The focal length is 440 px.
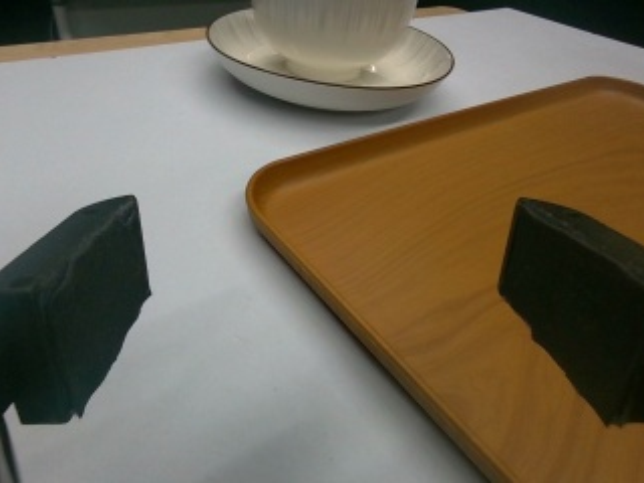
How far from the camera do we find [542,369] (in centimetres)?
15.6

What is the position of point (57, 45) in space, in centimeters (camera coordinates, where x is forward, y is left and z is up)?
(39.4, 24.9, 18.5)

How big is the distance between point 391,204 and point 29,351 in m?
0.182

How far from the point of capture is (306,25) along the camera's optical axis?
0.272m

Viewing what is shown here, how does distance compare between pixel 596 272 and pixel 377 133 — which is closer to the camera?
pixel 596 272

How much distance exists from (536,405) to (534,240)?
0.079 metres

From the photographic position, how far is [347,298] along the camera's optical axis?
16.8cm

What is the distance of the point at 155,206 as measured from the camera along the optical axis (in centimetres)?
19.9

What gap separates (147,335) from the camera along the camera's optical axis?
0.147 m

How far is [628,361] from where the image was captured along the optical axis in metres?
0.071

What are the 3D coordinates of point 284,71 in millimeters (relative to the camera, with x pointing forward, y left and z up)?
(337, 29, 132)

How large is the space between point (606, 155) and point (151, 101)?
300 millimetres

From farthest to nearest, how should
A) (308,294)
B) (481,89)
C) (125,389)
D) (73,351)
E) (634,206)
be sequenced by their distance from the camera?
(481,89), (634,206), (308,294), (125,389), (73,351)

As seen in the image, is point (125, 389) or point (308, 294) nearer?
point (125, 389)

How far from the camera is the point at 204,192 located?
0.212 m

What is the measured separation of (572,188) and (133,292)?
25.2cm

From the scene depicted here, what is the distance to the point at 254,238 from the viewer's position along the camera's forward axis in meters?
0.191
